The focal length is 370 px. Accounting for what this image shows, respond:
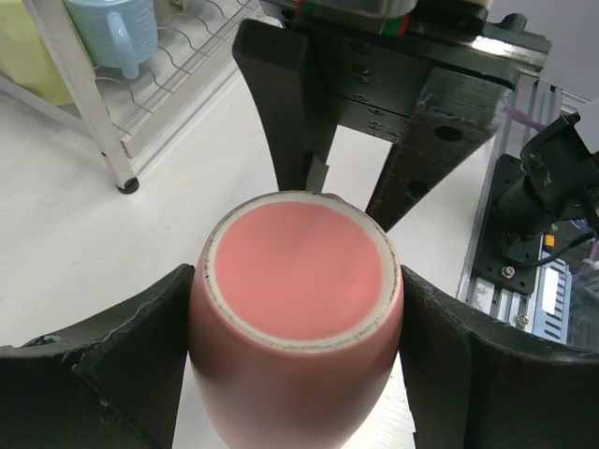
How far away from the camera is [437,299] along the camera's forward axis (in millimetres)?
103

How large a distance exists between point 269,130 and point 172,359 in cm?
8.4

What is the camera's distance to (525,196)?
1.313 ft

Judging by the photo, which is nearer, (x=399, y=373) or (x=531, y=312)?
(x=399, y=373)

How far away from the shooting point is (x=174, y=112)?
0.428m

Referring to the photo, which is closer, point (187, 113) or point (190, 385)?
point (190, 385)

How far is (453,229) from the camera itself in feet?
1.453

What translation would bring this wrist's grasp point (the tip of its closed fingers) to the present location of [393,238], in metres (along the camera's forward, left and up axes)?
(0.278, -0.109, 0.006)

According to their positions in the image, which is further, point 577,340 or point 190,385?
point 577,340

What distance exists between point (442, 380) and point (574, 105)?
0.684m

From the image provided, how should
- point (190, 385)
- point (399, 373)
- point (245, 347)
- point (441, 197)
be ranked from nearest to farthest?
point (245, 347) → point (190, 385) → point (399, 373) → point (441, 197)

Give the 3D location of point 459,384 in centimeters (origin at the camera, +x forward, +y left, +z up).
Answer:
(8.2, -3.6, -3.5)

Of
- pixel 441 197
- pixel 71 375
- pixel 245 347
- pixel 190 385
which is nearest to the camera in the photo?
pixel 71 375

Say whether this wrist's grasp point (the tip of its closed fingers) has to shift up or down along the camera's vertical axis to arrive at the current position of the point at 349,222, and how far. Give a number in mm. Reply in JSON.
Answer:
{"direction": "up", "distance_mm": 20}

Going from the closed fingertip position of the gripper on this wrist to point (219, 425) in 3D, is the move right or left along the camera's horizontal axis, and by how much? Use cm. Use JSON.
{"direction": "left", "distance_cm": 2.7}

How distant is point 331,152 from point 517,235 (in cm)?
24.5

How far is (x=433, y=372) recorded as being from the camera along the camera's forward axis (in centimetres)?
9.8

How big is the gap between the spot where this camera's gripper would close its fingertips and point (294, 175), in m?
0.040

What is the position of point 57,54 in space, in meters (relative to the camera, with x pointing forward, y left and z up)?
(0.261, 0.175, 0.125)

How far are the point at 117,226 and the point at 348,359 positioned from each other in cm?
36.2

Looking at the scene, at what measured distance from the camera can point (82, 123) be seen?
0.369 meters

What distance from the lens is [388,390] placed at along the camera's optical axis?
0.348 metres

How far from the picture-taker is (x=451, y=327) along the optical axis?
0.285 feet

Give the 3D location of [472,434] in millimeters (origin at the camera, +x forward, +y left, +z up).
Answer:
(77, -37, -44)

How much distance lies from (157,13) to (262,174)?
0.256 m

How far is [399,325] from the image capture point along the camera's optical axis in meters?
0.108
